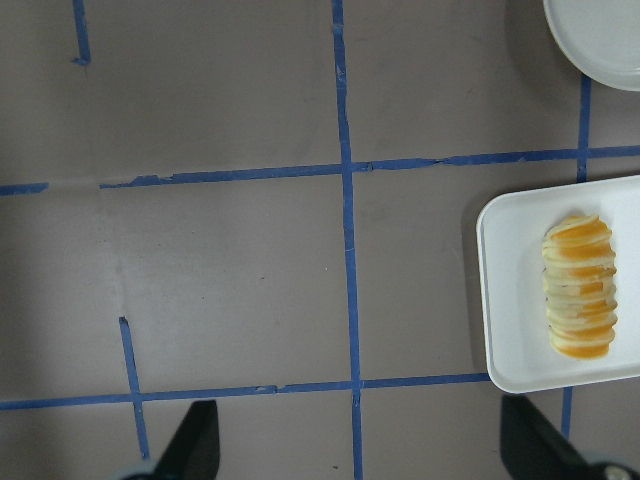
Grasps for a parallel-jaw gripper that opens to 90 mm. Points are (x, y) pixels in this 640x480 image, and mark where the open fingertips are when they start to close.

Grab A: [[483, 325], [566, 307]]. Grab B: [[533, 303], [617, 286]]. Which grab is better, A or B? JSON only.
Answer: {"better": "B", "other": "finger_hits_object"}

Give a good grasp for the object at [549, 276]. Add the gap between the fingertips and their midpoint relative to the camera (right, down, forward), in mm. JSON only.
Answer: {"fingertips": [[533, 289], [612, 243]], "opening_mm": 90, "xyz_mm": [255, 27, 472]}

